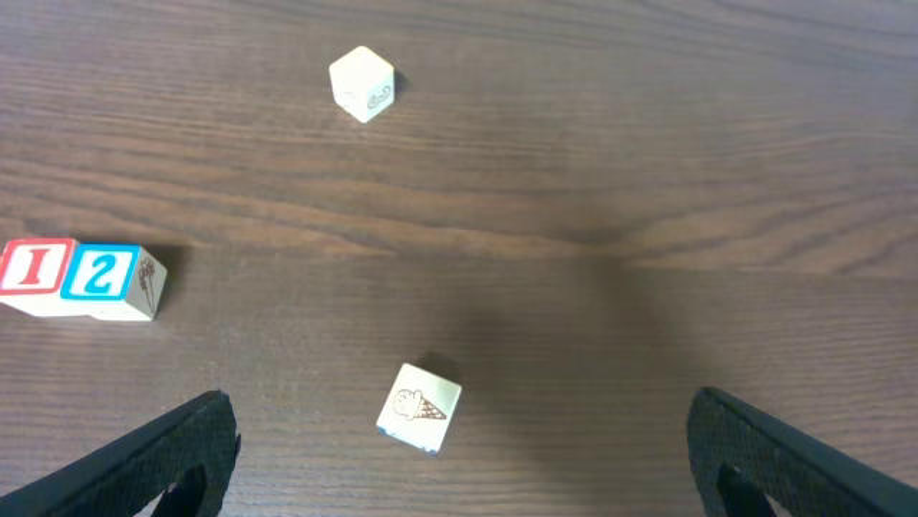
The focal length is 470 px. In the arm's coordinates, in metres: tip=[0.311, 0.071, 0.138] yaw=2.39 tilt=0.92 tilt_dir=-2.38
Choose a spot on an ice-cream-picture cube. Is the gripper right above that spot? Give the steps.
Ice-cream-picture cube: at (418, 410)
Going straight down, the gripper lands at: (430, 471)
Offset right in the picture: about -0.008 m
Offset up in the picture: about 0.023 m
Picture right, in the arm's axes = (cos(yaw), sin(yaw)) = (cos(2.39), sin(2.39)) = (-0.731, 0.683)
Picture up, in the arm's axes = (-sin(yaw), cos(yaw)) = (-0.683, -0.731)
Move = offset right * picture right + offset up * picture up = -0.008 * (-0.731, 0.683) + 0.023 * (-0.683, -0.731) = (-0.010, -0.022) m
Target = tip + move = (0.311, 0.071) + (-0.010, -0.022) = (0.301, 0.049) m
Length of the move = sqrt((-0.010)^2 + (-0.022)^2) = 0.024 m
Lined up (within 0.02 m)? 0.024 >= 0.02, so no
